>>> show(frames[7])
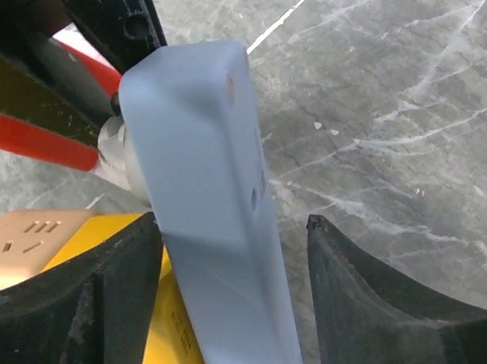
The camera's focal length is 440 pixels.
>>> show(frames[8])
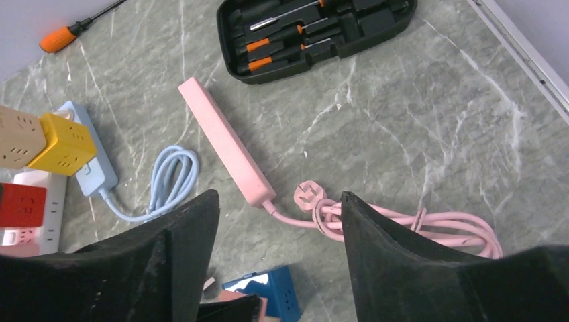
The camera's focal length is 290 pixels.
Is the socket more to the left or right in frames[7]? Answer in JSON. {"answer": "left"}
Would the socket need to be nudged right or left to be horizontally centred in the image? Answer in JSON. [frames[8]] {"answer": "right"}
